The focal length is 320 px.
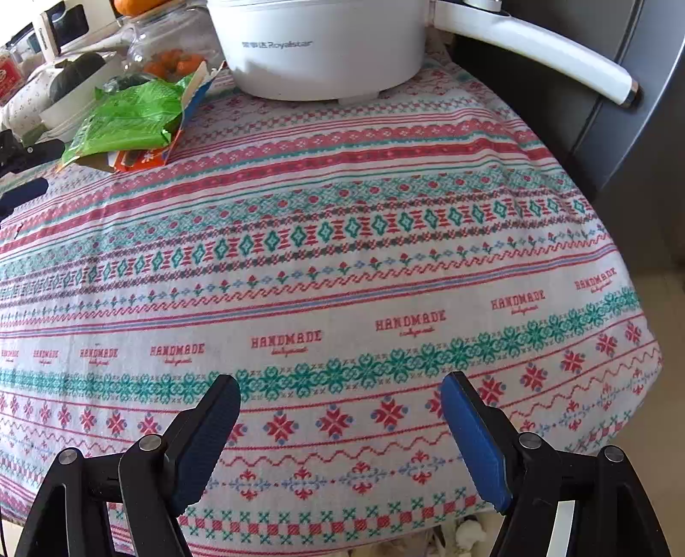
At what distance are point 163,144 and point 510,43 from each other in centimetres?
32.3

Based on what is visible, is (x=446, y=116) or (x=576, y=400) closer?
(x=576, y=400)

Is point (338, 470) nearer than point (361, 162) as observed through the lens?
Yes

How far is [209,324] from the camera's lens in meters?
0.184

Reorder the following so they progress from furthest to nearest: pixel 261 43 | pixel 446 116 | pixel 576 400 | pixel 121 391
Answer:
pixel 446 116
pixel 261 43
pixel 121 391
pixel 576 400

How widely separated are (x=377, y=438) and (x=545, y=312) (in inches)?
5.05

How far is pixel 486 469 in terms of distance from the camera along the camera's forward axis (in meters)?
0.060

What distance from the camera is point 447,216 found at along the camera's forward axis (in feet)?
0.685

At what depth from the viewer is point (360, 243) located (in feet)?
0.660

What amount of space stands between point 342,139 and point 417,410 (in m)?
0.214

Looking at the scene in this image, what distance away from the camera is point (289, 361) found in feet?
0.564

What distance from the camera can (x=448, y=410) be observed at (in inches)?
3.56

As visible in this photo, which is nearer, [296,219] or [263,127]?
[296,219]

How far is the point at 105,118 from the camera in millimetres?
239

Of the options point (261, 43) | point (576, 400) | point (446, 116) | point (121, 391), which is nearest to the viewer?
point (576, 400)

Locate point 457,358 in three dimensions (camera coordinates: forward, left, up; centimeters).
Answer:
(16.6, -6.3, -3.8)

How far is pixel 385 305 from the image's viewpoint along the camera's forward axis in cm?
18.3

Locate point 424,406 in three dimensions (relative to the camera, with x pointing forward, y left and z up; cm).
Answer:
(15.6, -4.2, -6.1)

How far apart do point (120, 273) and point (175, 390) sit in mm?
110

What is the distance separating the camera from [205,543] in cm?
12.5

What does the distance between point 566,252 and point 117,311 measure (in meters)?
0.327

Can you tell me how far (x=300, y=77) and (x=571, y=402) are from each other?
1.023ft

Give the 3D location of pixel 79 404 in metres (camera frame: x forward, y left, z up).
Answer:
(0.158, 0.188, -0.082)
